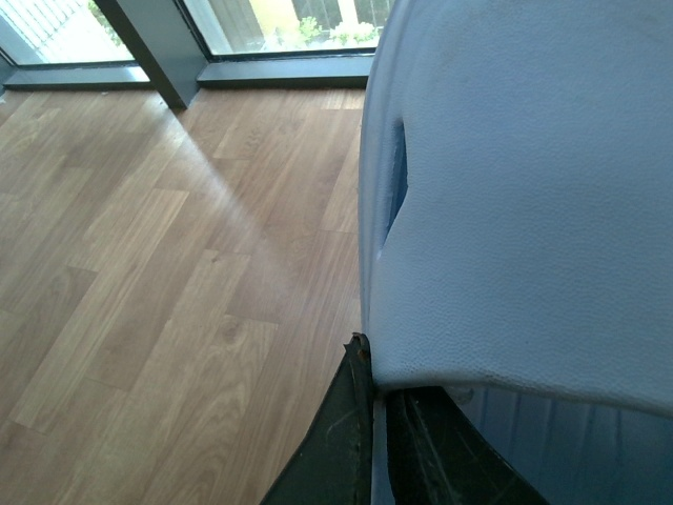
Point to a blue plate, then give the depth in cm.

no blue plate visible

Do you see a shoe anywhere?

yes

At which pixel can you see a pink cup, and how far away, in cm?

not found

